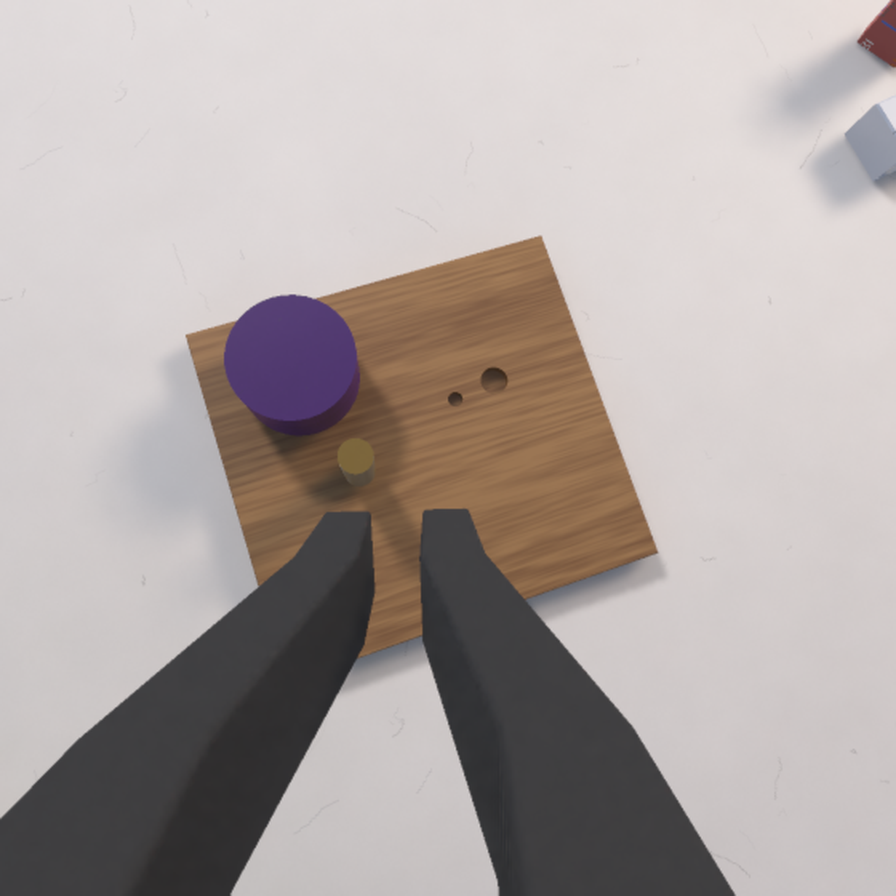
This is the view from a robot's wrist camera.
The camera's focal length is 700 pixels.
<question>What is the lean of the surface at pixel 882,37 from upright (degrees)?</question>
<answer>0</answer>
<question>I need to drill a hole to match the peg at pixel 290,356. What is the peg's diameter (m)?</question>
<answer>0.04</answer>
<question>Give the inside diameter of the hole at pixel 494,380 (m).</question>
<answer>0.01</answer>
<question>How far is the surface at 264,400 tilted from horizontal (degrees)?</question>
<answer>0</answer>
